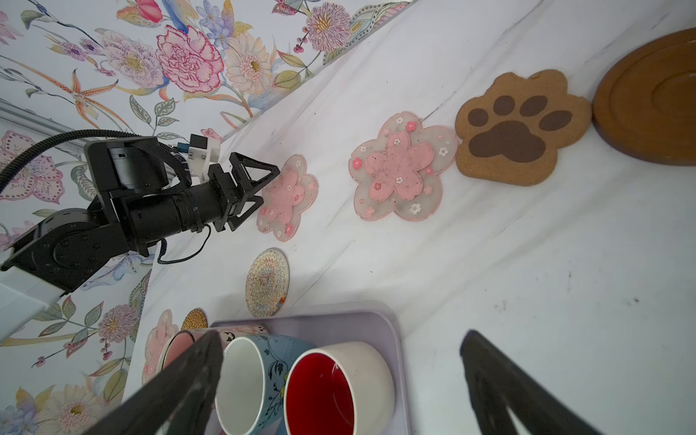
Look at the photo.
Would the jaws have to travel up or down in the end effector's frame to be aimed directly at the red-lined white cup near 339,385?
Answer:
Down.
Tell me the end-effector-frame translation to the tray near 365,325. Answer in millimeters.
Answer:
Right: 35 millimetres / down: 160 millimetres / forward: 135 millimetres.
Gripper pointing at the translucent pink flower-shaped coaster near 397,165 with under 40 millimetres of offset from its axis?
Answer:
Nope.
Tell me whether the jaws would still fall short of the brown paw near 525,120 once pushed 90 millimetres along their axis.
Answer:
Yep.
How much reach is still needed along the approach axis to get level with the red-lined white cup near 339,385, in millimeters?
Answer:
101 millimetres.
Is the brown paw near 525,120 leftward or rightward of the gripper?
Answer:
Right.
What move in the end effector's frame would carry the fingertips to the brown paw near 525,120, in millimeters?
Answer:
Right: 199 millimetres / up: 48 millimetres / forward: 200 millimetres.
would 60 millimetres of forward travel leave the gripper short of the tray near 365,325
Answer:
Yep.
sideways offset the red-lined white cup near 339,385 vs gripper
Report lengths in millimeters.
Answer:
Right: 3 millimetres.
